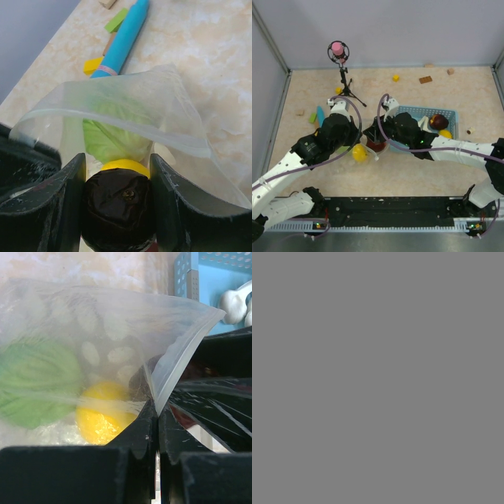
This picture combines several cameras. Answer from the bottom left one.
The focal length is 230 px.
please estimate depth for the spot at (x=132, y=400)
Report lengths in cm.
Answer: 24.0 cm.
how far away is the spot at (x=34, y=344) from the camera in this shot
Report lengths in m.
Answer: 0.251 m.
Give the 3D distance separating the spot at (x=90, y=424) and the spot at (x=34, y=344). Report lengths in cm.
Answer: 10.1 cm.
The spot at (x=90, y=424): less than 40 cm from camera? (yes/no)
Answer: Yes.
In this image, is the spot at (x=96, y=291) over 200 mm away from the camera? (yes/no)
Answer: Yes.
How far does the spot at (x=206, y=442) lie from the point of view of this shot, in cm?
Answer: 34.3 cm.
